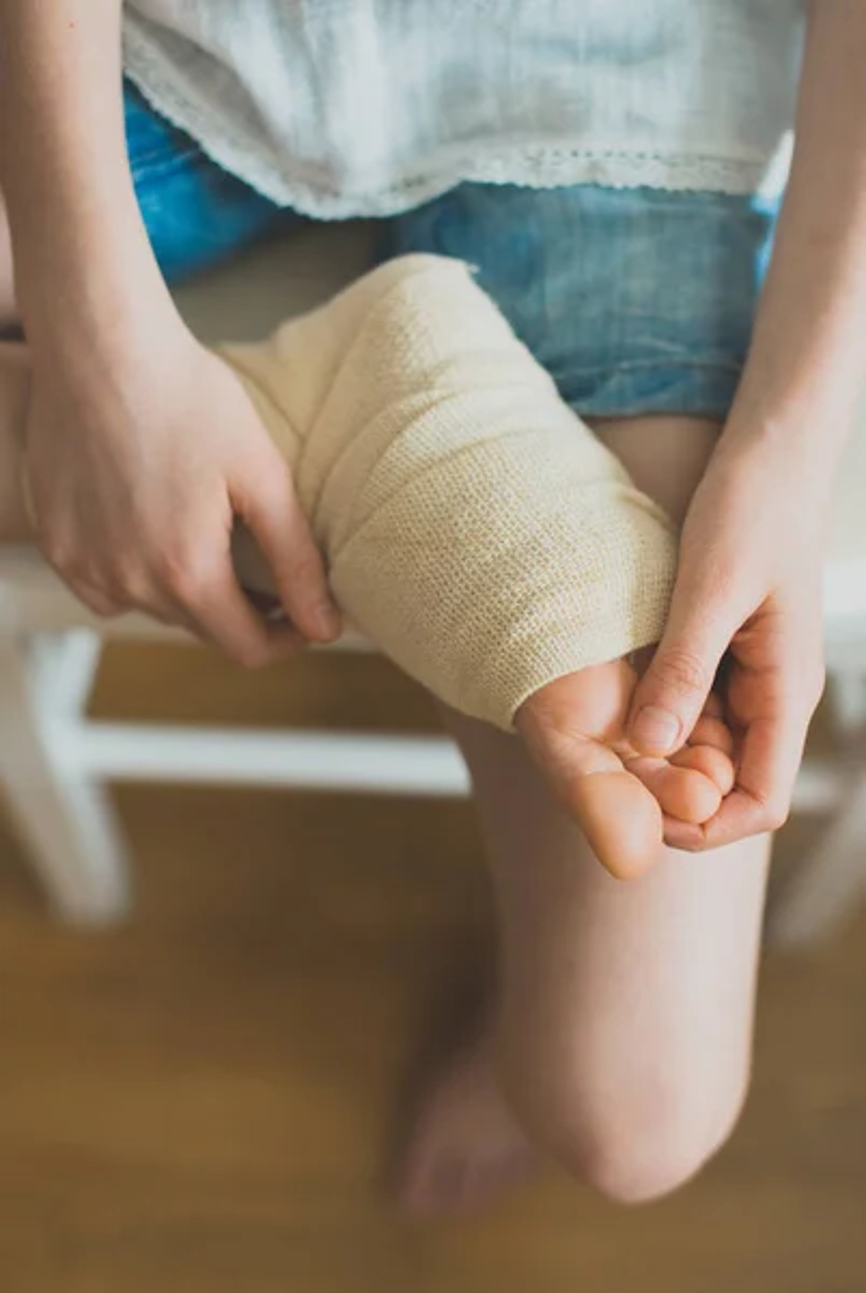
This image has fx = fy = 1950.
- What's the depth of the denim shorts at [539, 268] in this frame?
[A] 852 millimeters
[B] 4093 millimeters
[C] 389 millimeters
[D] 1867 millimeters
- A
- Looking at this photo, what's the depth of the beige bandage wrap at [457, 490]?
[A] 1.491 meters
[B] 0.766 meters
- B
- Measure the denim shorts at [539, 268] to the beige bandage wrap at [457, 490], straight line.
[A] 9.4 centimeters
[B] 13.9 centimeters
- B
